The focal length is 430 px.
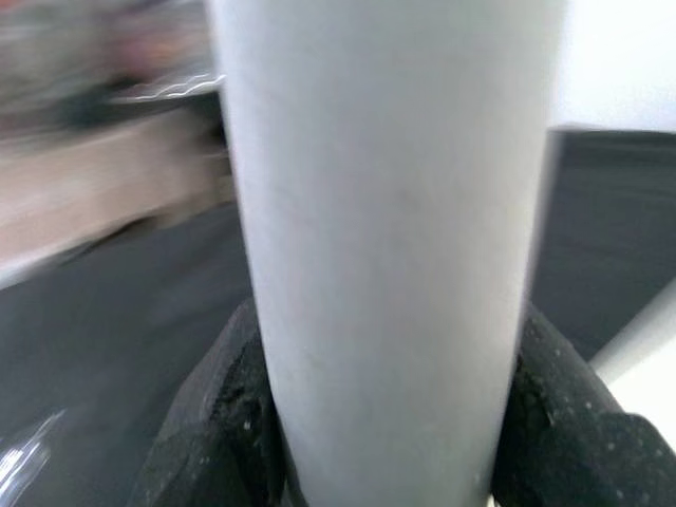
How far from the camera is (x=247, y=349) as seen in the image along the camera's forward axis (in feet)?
0.22

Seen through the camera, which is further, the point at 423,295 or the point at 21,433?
the point at 21,433

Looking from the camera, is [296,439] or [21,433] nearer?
[296,439]

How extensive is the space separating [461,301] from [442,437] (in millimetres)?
19

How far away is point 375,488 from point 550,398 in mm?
27

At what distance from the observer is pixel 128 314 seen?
0.30m

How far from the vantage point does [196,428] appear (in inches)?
2.27

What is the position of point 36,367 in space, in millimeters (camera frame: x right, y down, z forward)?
(-181, 72, 261)

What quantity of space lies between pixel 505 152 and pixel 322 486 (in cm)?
5.1

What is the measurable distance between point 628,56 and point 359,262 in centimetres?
64.3

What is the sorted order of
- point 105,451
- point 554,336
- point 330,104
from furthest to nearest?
1. point 105,451
2. point 554,336
3. point 330,104

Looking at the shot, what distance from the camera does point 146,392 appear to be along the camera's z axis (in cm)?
23.3

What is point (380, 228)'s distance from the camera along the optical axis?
0.166 ft

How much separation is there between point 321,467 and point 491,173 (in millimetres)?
45

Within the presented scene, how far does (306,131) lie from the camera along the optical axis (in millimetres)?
48

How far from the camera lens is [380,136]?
47mm

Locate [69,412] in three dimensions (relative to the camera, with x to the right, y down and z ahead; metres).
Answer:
(-0.140, 0.086, 0.226)

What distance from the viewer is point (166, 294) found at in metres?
0.32

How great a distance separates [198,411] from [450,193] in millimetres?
45

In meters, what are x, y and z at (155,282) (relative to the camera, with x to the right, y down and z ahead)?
(-0.139, 0.026, 0.331)

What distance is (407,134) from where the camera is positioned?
4.7 cm

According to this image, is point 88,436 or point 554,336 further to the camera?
point 88,436

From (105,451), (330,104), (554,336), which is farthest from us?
(105,451)
